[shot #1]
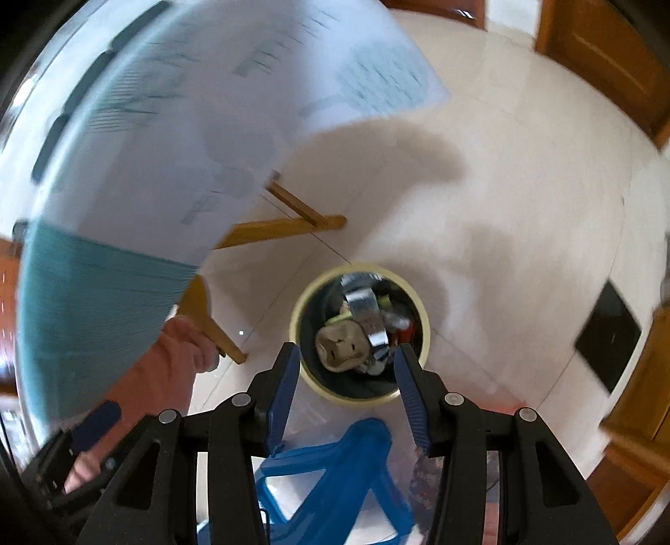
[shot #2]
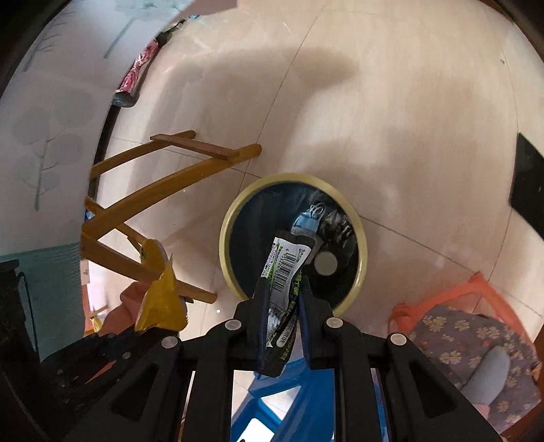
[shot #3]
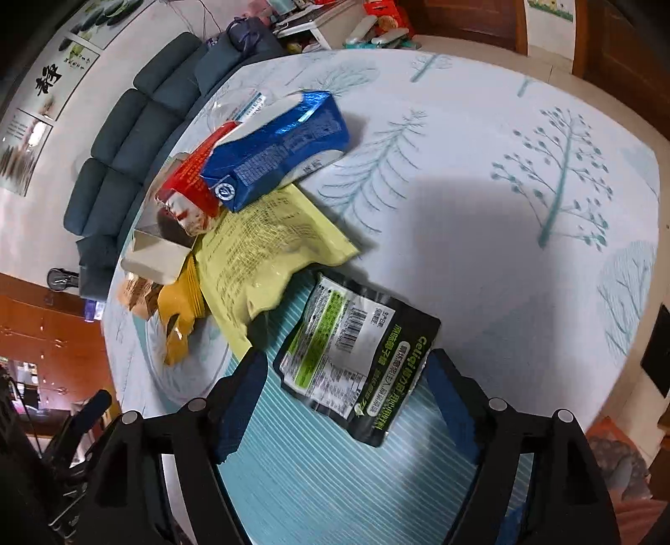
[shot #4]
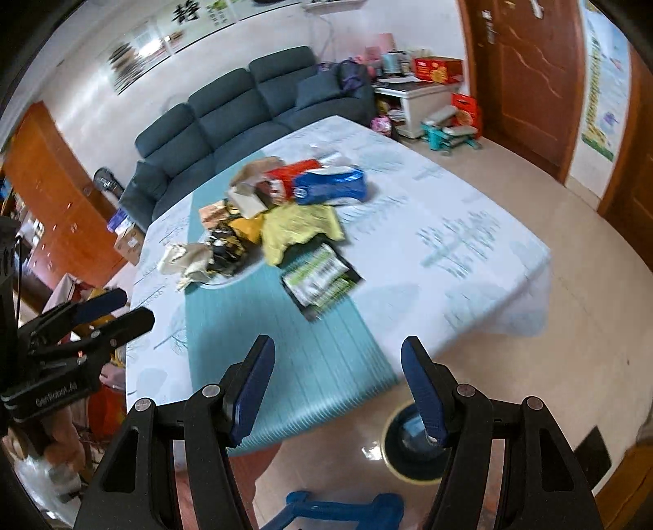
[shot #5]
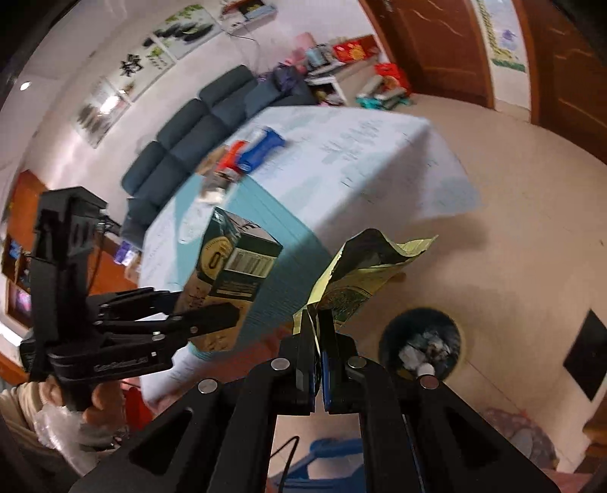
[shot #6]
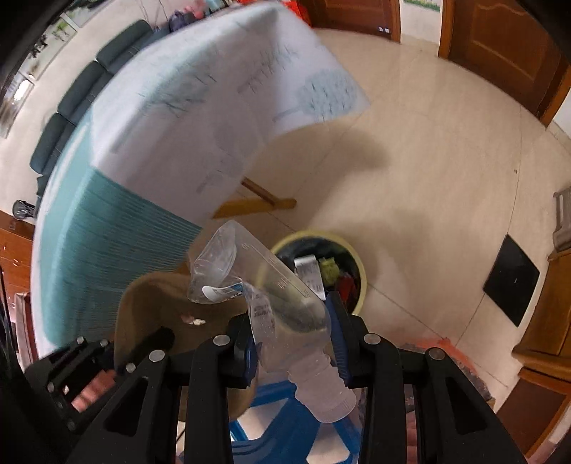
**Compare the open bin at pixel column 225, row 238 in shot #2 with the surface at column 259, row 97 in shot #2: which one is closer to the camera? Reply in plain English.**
The open bin at pixel column 225, row 238 in shot #2, by the look of it.

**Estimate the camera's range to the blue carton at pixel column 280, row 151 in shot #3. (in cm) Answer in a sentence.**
I'd say 15.7 centimetres.

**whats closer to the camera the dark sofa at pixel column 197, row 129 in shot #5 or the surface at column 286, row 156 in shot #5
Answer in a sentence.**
The surface at column 286, row 156 in shot #5 is nearer.

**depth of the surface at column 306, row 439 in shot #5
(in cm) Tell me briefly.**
About 76.7 centimetres.

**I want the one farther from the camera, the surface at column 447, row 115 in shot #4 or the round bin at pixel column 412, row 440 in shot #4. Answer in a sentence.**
The surface at column 447, row 115 in shot #4 sits farther back.

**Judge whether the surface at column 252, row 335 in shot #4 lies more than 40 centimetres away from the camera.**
No.

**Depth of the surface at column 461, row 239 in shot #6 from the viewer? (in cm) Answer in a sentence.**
I'd estimate 66.5 centimetres.

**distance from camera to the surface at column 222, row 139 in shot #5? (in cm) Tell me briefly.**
Roughly 196.7 centimetres from the viewpoint.

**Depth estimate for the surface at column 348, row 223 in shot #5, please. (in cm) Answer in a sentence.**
It's about 29.8 centimetres away.

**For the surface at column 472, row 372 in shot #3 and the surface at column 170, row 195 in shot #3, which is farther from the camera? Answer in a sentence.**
The surface at column 170, row 195 in shot #3, it's more distant.

